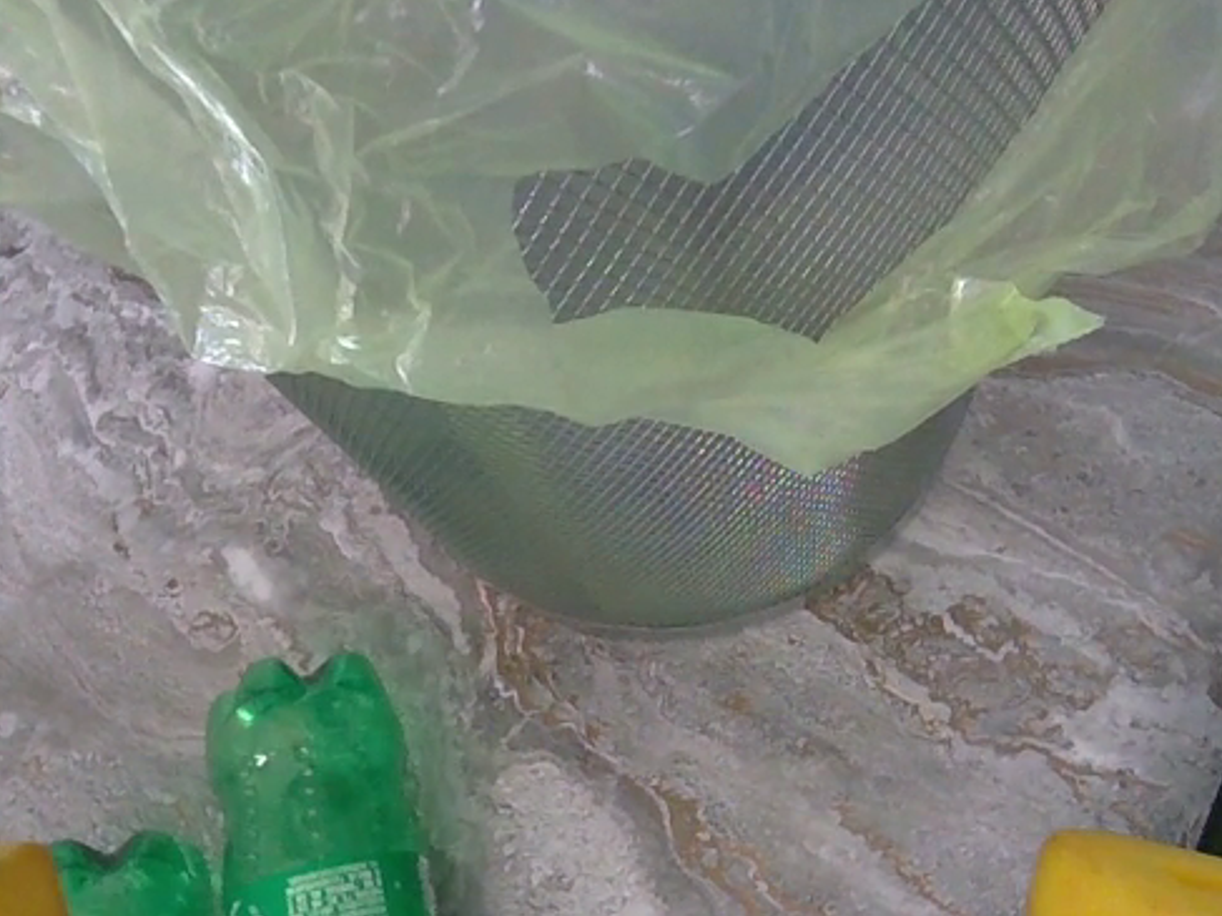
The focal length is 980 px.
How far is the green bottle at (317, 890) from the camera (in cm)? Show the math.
Actual size ≈ 5.8 cm
Endpoints: (222, 902), (428, 877)
Size in pixels = sqrt((428 - 222)^2 + (902 - 877)^2) = 208 px
Depth = focal length * actual size / size in pixels = 980 * 5.8 / 208 = 27.3 cm
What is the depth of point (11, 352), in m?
0.48
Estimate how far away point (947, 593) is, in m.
0.32
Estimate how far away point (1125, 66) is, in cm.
14.3
